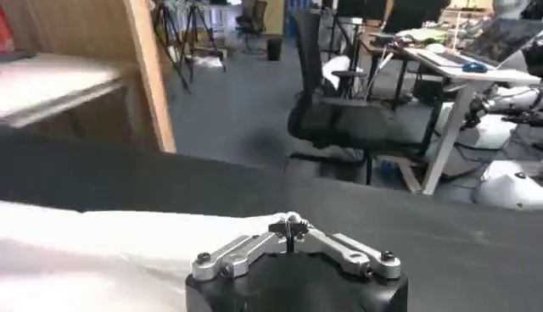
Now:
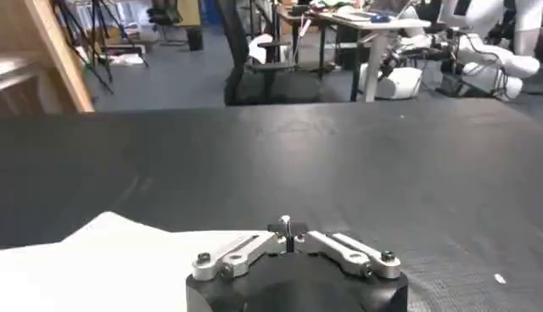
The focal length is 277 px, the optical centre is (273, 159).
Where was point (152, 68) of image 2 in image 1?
[229, 74]
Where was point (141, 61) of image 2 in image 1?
[221, 65]
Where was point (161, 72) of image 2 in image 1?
[236, 78]
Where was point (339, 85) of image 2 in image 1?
[413, 121]
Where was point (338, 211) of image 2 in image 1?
out of view
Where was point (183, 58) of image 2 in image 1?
[260, 67]
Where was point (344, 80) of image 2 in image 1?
[420, 115]
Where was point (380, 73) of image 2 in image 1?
[464, 121]
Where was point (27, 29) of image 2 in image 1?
[130, 41]
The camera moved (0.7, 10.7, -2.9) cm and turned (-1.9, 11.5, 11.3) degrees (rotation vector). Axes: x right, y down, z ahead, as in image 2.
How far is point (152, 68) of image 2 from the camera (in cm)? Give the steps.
In image 1: (229, 74)
Lens distortion: small
With the camera's turn undone = (229, 74) rotated by (1.9, -11.5, -11.3) degrees = (150, 75)
Disparity in y = 75 − 68 = 7 px, too small to triangulate
Estimated depth ≈ 394.1 cm
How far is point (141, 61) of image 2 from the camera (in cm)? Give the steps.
In image 1: (221, 65)
Lens distortion: small
With the camera's turn undone = (221, 65) rotated by (1.9, -11.5, -11.3) degrees = (139, 67)
Disparity in y = 67 − 61 = 6 px, too small to triangulate
Estimated depth ≈ 410.0 cm
